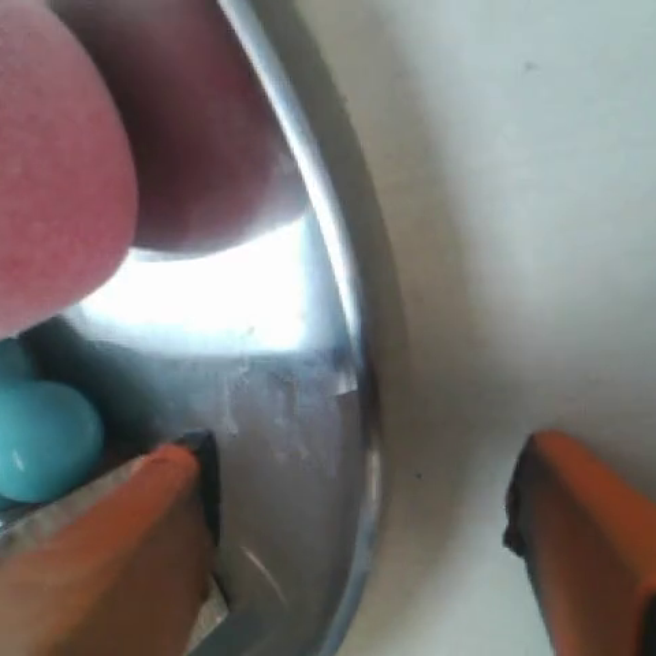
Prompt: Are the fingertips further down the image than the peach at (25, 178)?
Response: yes

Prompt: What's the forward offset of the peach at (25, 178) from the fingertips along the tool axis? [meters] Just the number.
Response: 0.013

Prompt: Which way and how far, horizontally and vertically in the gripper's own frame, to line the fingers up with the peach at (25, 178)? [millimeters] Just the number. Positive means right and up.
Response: -58, 51

